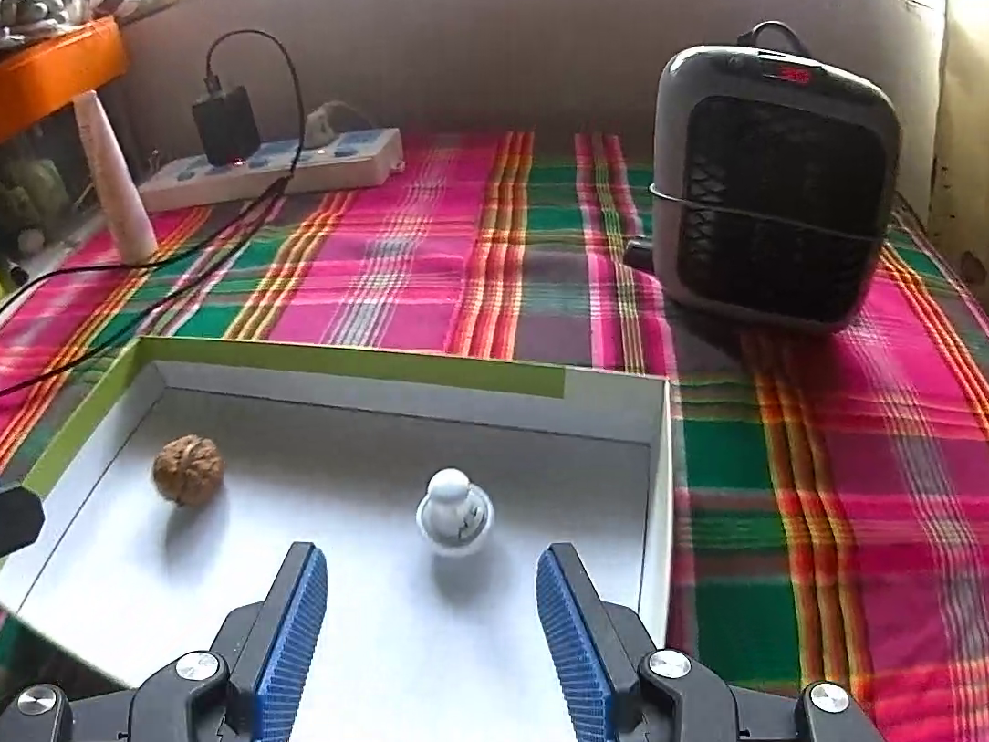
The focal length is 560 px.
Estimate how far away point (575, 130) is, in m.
0.466
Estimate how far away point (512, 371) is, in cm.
20.0
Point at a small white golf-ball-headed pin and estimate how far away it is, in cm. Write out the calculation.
Pixel: (453, 518)
Edge pixels: (423, 498), (489, 531)
Span in pixels = sqrt((489 - 423)^2 + (531 - 498)^2) = 74 px
Actual span ≈ 2.4 cm
Distance = focal length * actual span / span in pixels = 560 * 2.4 / 74 = 18.2 cm
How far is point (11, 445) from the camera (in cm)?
26.7
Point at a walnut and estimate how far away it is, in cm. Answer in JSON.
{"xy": [190, 465], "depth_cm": 20.5}
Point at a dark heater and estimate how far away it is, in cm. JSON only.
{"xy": [773, 147], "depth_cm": 18.1}
